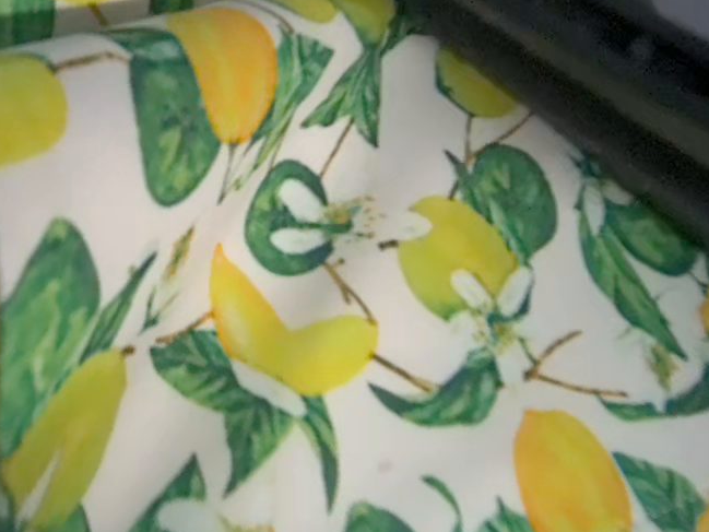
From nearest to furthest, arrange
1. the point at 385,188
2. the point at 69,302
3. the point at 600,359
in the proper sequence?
the point at 69,302 → the point at 385,188 → the point at 600,359

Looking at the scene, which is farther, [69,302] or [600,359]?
[600,359]

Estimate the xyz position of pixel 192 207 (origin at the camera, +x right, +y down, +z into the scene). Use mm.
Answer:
(-21, -7, 94)

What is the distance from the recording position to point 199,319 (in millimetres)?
105

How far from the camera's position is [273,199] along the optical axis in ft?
0.377

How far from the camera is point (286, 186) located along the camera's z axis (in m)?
0.116

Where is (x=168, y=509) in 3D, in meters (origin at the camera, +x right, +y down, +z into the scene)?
(-0.024, 0.030, 0.097)

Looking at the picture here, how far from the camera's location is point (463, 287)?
134 millimetres

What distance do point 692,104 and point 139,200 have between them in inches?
3.21

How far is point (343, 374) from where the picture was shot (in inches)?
4.70

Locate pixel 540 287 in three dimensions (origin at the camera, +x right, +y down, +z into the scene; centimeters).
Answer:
(2.8, 0.3, 14.4)

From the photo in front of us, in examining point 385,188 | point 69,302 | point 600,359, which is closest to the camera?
point 69,302

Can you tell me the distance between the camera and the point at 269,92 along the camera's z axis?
4.08 inches

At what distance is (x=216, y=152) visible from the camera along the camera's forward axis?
0.313 feet

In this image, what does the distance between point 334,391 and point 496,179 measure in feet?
0.155

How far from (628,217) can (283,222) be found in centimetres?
6.9

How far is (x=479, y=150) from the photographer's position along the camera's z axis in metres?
0.140

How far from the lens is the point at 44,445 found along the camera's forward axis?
0.255 feet

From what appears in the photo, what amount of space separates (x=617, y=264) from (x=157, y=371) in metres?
0.090

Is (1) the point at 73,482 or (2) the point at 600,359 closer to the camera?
(1) the point at 73,482

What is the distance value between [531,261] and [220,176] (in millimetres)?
65
